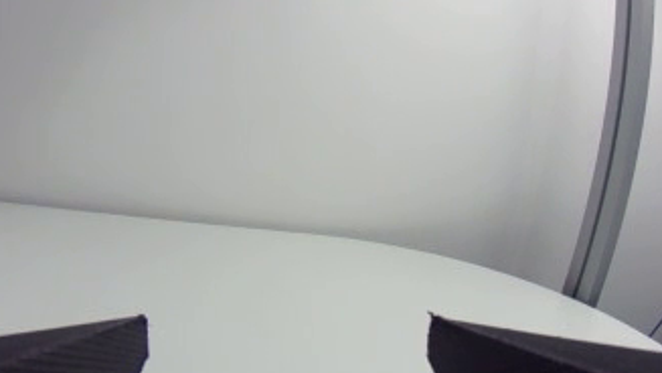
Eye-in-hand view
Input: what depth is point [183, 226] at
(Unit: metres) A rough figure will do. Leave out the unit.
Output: 0.74
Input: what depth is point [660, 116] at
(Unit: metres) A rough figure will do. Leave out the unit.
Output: 0.88
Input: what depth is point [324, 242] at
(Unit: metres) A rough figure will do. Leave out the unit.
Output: 0.77
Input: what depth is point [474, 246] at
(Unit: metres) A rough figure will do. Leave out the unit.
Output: 0.88
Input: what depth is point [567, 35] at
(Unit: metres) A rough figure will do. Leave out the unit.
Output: 0.81
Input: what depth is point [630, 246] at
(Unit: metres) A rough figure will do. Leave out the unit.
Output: 0.94
